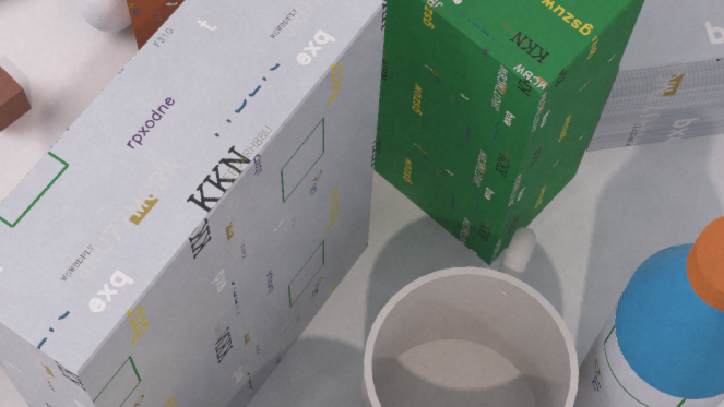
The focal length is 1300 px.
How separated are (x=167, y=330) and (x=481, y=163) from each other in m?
0.172

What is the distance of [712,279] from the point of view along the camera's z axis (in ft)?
1.356

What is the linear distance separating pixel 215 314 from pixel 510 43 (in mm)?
143

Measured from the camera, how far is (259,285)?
0.478m

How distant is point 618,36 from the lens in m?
0.494

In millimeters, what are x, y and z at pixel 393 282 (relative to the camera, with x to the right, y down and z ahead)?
(15, 36, 597)

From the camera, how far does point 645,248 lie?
1.994 ft

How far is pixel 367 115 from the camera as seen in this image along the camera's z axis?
478 mm

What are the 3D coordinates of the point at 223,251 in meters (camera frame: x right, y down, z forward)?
(-0.045, 0.015, 0.418)

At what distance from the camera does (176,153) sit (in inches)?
15.60

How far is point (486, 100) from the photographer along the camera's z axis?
1.610ft

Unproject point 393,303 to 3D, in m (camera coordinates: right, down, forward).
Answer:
(0.012, 0.039, 0.505)

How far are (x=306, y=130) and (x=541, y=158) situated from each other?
14.1 centimetres

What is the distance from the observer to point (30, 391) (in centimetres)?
45.8

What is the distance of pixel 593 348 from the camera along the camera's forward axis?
522 mm
